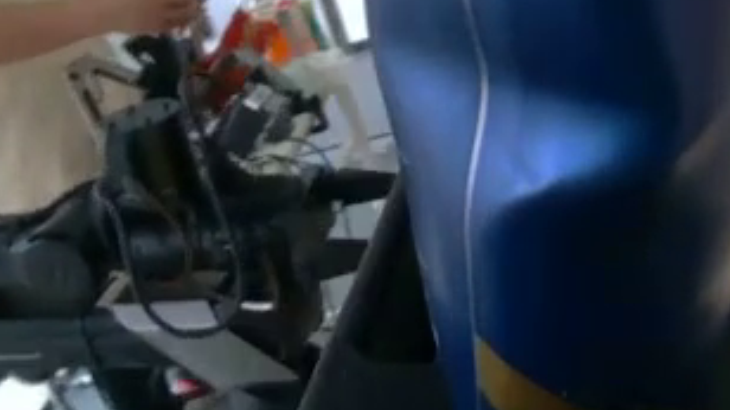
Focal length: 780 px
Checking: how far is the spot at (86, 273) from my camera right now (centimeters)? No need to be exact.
62 cm
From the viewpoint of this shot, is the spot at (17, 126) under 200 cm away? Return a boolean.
True
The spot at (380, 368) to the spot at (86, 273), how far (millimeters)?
574 mm
